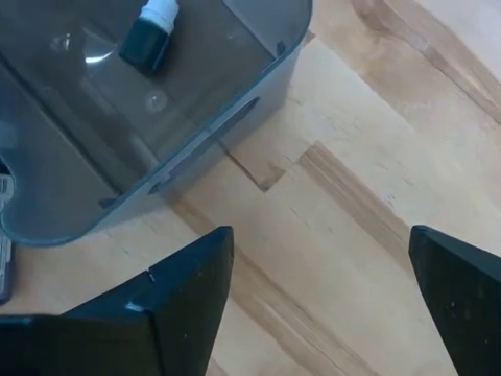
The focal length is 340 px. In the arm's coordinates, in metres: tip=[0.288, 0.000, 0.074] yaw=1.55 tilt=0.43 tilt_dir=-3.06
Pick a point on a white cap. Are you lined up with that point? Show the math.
White cap: pixel (161, 19)
Where the gripper would land: (324, 230)
Gap right in the image ≈ -0.088 m
Gap up in the image ≈ 0.115 m
Image right, in the arm's axes = (cos(yaw), sin(yaw)) = (cos(1.55), sin(1.55)) = (0.021, 1.000)
Image up, in the arm's axes = (-sin(yaw), cos(yaw)) = (-1.000, 0.021)
Move = gap right × image right + gap up × image up = -0.088 × (0.021, 1.000) + 0.115 × (-1.000, 0.021) = (-0.117, -0.086) m
New position = tip + move = (0.288, 0.000) + (-0.117, -0.086) = (0.171, -0.086) m
Length of the move = √((-0.117)² + (-0.086)²) = 0.145 m
Lined up (within 0.02 m)? 0.145 ≥ 0.02, so no
